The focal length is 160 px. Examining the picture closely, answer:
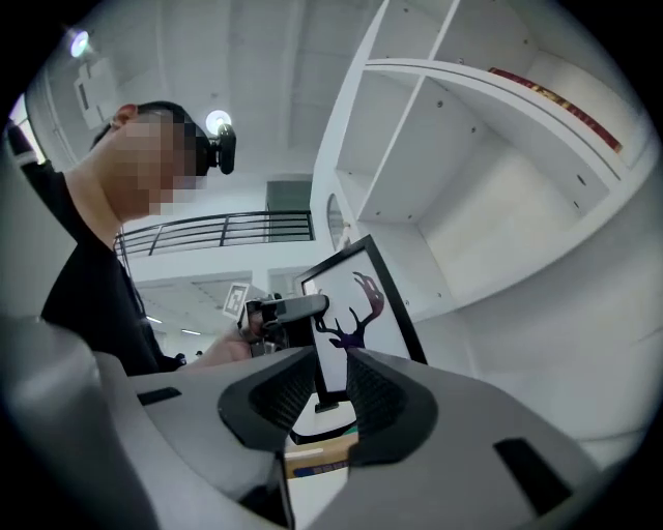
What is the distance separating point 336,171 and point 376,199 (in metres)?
0.309

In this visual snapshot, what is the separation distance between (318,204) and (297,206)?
1.524m

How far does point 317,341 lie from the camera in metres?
0.219

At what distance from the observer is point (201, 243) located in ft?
7.216

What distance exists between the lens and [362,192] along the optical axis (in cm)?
54.4

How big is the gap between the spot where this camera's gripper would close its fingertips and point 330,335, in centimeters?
11.3

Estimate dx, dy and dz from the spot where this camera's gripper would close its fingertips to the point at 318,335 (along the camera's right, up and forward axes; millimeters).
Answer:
(-17, -49, 115)

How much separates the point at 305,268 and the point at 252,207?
69.92 inches

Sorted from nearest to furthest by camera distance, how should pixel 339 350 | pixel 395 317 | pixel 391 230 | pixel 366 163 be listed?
pixel 395 317
pixel 339 350
pixel 391 230
pixel 366 163

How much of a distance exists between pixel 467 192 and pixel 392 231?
0.818 ft

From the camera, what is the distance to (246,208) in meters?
2.697

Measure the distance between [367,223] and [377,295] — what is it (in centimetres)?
32.6

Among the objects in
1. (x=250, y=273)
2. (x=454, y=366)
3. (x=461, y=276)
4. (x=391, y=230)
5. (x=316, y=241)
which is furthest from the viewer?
(x=316, y=241)

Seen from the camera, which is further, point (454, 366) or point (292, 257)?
point (292, 257)

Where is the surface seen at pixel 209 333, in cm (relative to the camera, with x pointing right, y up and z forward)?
(-362.9, -193.3, 363.9)

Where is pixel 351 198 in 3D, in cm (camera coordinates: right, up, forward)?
(6.0, 24.0, 51.0)

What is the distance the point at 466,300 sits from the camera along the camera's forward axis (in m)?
0.352

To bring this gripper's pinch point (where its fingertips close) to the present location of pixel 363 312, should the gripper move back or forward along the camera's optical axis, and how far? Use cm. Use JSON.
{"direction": "forward", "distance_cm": 9.0}

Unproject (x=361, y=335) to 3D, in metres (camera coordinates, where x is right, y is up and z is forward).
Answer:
(0.034, -0.087, 0.188)

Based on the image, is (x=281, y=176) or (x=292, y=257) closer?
(x=292, y=257)

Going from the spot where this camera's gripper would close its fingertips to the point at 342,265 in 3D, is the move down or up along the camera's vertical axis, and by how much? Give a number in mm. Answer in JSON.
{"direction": "up", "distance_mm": 56}

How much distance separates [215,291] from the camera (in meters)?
2.499

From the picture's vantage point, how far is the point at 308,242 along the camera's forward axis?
90.64 inches

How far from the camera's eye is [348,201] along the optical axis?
497 millimetres

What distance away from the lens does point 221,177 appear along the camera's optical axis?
2.619 metres

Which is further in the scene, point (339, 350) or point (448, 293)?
point (448, 293)

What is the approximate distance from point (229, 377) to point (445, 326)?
1.535 ft
